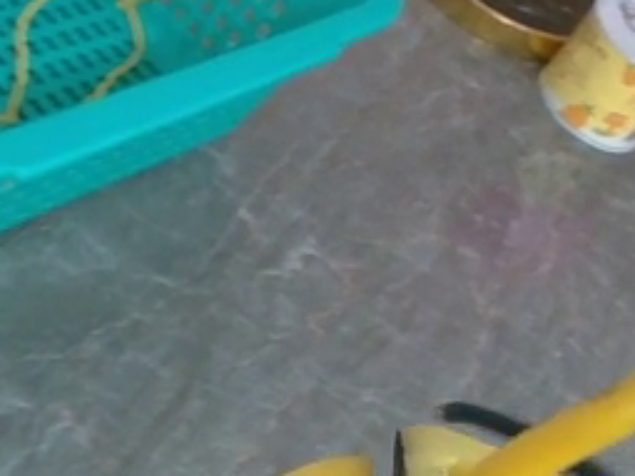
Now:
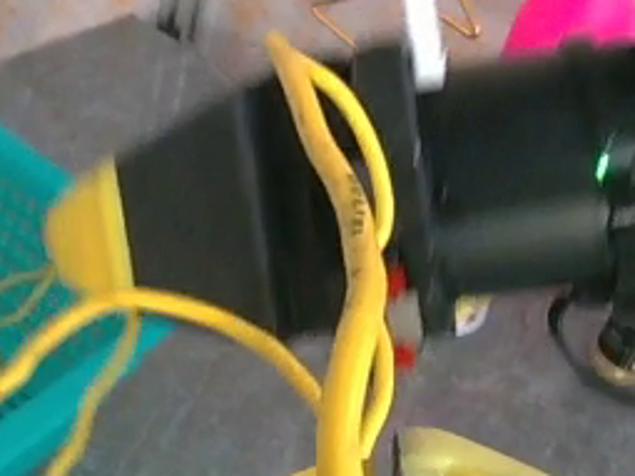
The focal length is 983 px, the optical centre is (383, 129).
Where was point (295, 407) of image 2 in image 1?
[443, 174]
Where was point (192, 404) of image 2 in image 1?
[338, 143]
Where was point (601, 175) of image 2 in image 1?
moved
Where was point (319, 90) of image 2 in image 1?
moved
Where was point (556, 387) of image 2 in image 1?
out of view
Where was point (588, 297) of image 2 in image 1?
moved
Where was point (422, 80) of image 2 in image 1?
moved
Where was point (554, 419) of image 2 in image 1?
out of view
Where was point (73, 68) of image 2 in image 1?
out of view
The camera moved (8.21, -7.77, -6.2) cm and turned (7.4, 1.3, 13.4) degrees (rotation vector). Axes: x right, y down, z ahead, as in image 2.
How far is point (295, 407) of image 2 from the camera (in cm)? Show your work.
Match in image 1: (443, 174)
Lens distortion: small
Corrected for the turn = (443, 174) rotated by (-7.4, -1.3, -13.4) degrees = (445, 289)
Disparity in x = 445 − 295 = 150 px
Pixels from centre = 445 − 383 = 62 px
Depth = (focal length × move right − pixels from centre × move ahead) / disparity = (983 × 8.21 − 62 × (-6.2)) / 150 = (8070.43 − (-384.4)) / 150 = 8454.83 / 150 = 56.4 cm
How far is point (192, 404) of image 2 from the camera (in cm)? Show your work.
Match in image 1: (338, 143)
Lens distortion: small
Corrected for the turn = (338, 143) rotated by (-7.4, -1.3, -13.4) degrees = (335, 283)
Disparity in x = 335 − 192 = 143 px
Pixels from centre = 335 − 383 = -48 px
Depth = (focal length × move right − pixels from centre × move ahead) / disparity = (983 × 8.21 − (-48) × (-6.2)) / 143 = (8070.43 − 297.6) / 143 = 7772.83 / 143 = 54.4 cm
